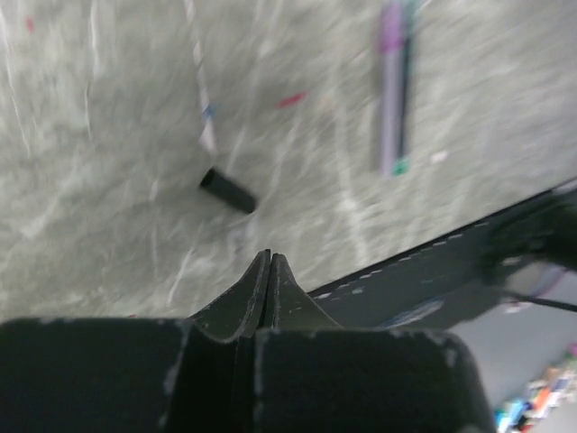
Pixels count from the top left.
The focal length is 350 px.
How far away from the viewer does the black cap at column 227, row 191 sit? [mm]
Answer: 184 mm
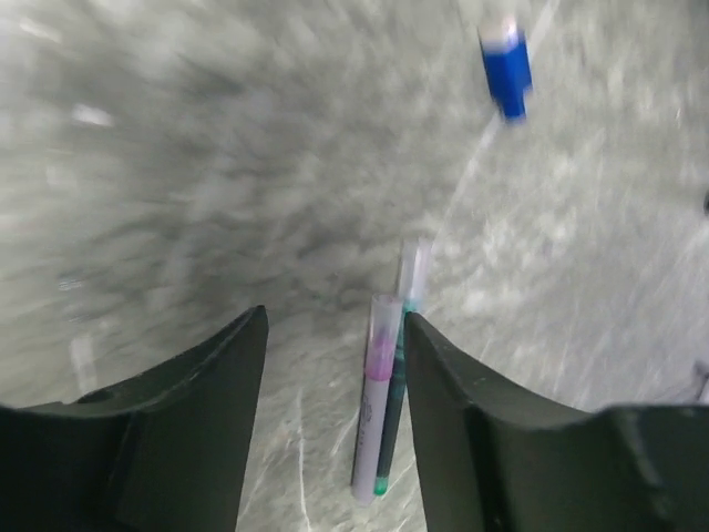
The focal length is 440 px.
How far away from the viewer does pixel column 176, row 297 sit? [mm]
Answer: 142 mm
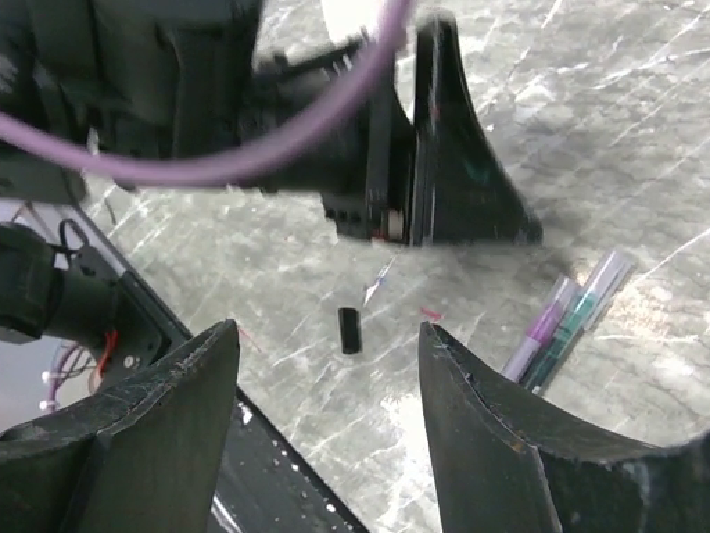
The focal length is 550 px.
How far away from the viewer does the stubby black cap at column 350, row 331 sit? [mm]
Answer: 370 mm
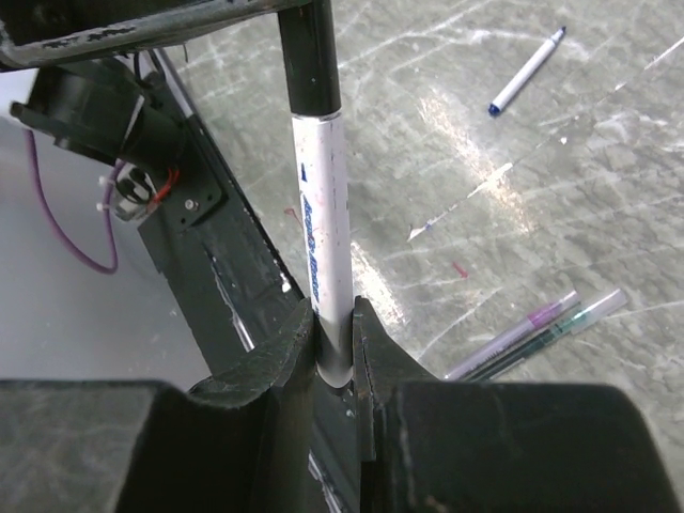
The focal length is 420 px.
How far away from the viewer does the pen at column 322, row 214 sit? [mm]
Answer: 110 mm
